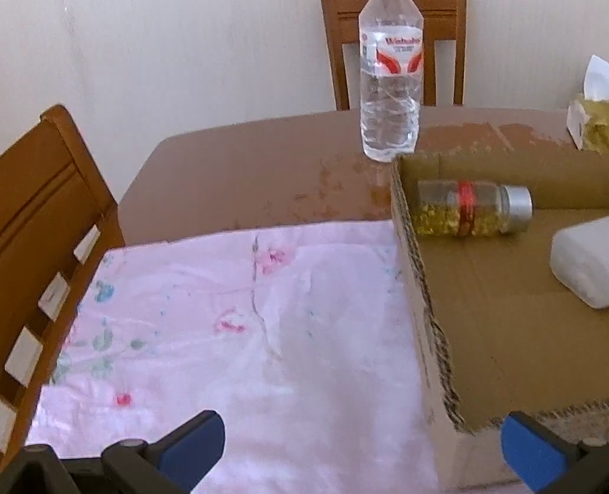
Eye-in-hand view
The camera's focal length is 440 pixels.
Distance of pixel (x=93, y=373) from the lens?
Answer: 0.296 m
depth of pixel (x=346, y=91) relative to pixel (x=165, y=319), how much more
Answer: 0.832 m
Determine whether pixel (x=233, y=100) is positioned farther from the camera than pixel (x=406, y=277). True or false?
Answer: True
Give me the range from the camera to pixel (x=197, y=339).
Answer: 0.311 m
